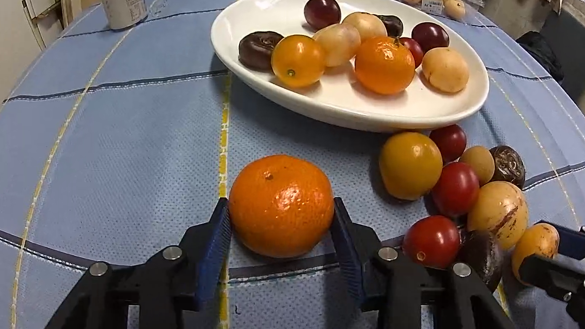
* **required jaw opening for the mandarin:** 0.046 meters.
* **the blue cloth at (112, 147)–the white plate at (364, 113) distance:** 0.172 meters.
